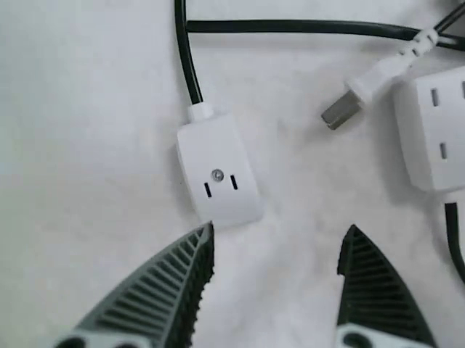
Q1. If the image were rotated 180 degrees in its own plane, which side of the white outlet socket block at (430, 101) would the white plug at (220, 180) be on, left or right?
A1. right

Q2. Turn the photo upside down with a half-turn. Is the white plug at (220, 180) then to the right or left of the white outlet socket block at (430, 101)?
A2. right

Q3. Scanning the photo bottom row first and moving up, which gets encountered earlier, the white outlet socket block at (430, 101) or the white plug at (220, 180)?
A3. the white plug

